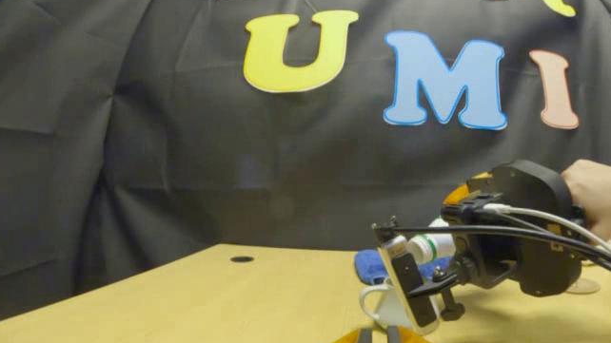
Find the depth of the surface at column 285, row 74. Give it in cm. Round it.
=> 85 cm
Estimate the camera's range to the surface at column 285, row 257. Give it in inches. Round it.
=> 29 in
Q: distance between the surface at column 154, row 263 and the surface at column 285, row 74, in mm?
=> 754 mm
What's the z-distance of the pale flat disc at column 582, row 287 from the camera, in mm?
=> 334 mm
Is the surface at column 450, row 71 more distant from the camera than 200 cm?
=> no
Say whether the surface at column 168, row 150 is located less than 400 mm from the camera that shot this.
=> no
